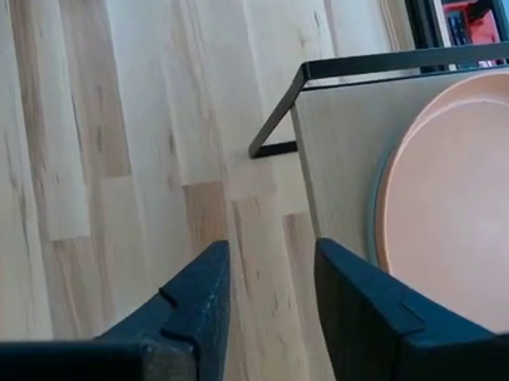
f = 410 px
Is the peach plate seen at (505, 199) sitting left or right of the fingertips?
Going by the photo, right.
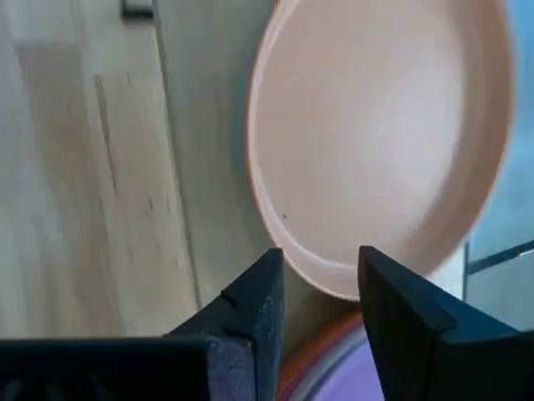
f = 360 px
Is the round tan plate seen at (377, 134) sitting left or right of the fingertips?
Going by the photo, right.
